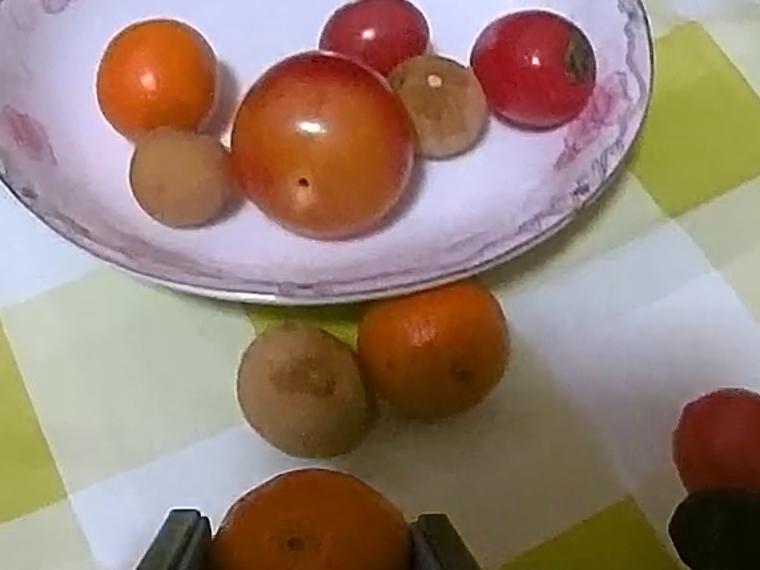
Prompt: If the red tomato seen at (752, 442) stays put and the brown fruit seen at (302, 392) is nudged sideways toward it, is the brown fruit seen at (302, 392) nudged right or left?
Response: right

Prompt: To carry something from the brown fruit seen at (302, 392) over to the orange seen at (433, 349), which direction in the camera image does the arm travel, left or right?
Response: right

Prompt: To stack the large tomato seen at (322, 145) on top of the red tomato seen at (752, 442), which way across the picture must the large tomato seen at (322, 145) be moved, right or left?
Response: right

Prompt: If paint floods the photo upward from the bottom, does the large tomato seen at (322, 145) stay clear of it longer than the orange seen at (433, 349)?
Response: yes

